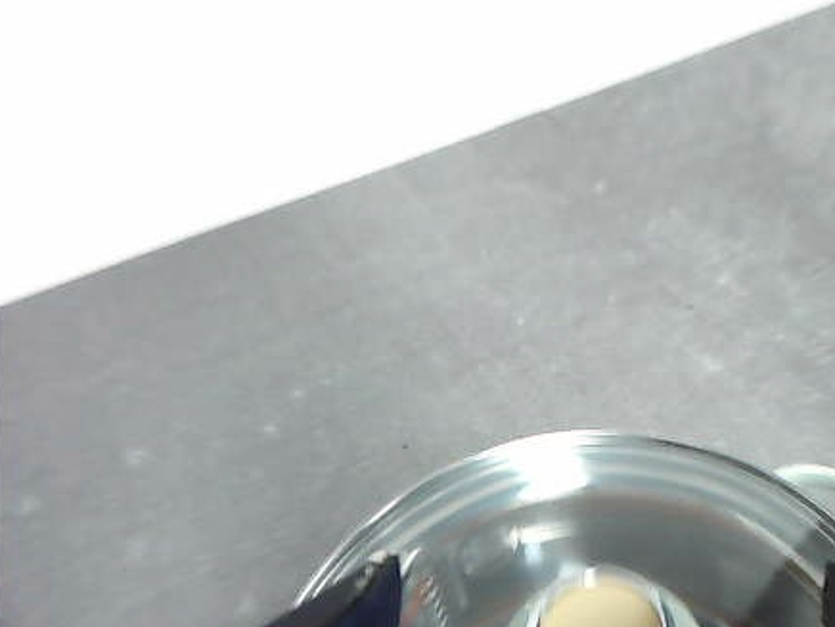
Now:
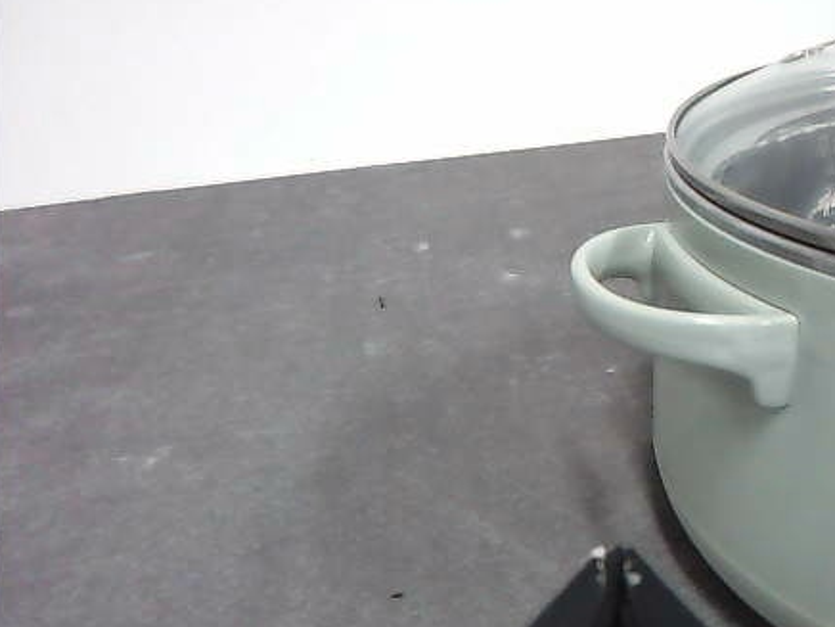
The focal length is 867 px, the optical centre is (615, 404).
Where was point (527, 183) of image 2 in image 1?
[143, 345]
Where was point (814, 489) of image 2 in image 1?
out of view
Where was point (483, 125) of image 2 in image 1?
[71, 255]
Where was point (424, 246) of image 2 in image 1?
[38, 503]
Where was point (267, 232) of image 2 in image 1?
out of view
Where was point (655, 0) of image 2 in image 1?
[240, 87]
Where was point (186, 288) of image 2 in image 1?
out of view
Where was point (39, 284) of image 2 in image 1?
out of view
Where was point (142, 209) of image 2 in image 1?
out of view
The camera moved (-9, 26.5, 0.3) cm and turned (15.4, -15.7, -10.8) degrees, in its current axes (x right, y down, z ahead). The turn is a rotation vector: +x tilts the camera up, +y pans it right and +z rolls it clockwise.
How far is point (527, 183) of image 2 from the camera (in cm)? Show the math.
In image 1: (143, 345)
Lens distortion: small
With the camera's turn undone = (143, 345) rotated by (-15.4, 15.7, 10.8) degrees = (411, 516)
Parallax in y = 516 − 183 = 333 px
Pixels from centre = 516 − 404 = 112 px
Depth = (focal length × move down − pixels from centre × move ahead) ÷ parallax = (867 × 26.5 − 112 × 0.3) ÷ 333 = (22975.5 − 33.6) ÷ 333 = 22941.9 ÷ 333 = 68.9 cm
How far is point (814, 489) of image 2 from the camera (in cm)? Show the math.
In image 1: out of view, so can't triangulate
Depth ≈ 22.0 cm
